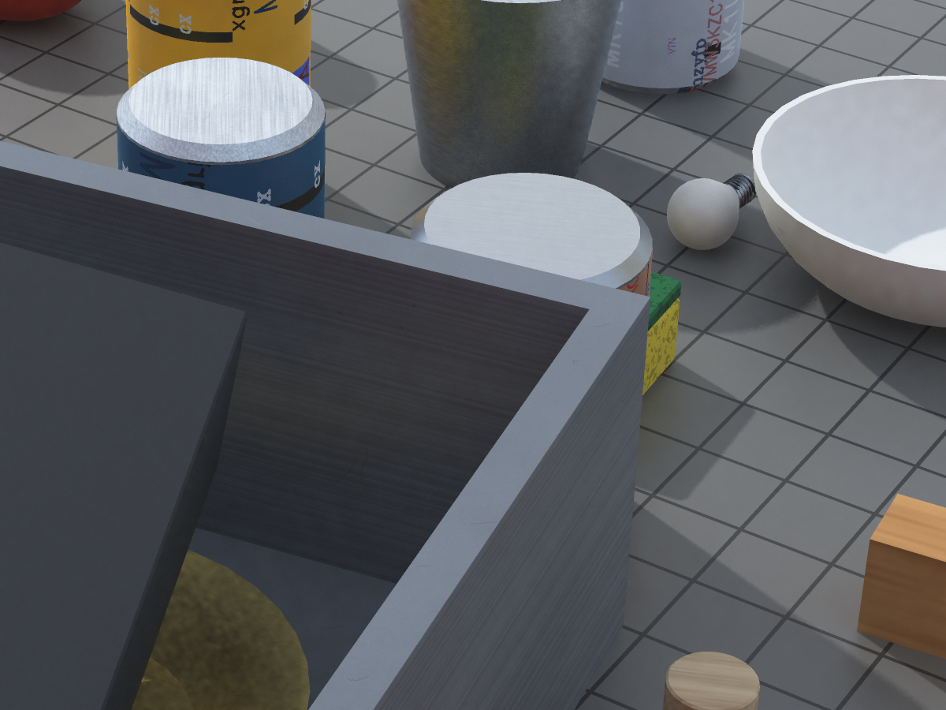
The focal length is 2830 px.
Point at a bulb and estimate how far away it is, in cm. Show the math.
Pixel: (708, 210)
Endpoints: (667, 218), (739, 209)
Apparent span = √((739 − 667)² + (218 − 209)²) = 73 px
True span ≈ 2.7 cm
Distance from the camera = focal length × true span ÷ apparent span = 2830 × 2.7 ÷ 73 = 104.7 cm
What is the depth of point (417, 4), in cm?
105.6
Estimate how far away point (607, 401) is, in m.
0.794
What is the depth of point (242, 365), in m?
0.865
